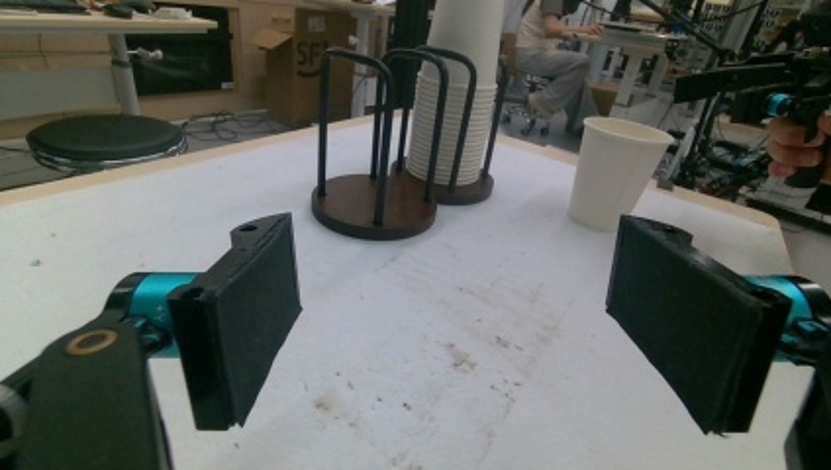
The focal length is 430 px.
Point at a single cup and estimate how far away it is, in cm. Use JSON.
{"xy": [616, 175], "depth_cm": 36.8}
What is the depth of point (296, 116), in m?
2.646
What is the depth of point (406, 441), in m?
0.185
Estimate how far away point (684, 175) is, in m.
1.748
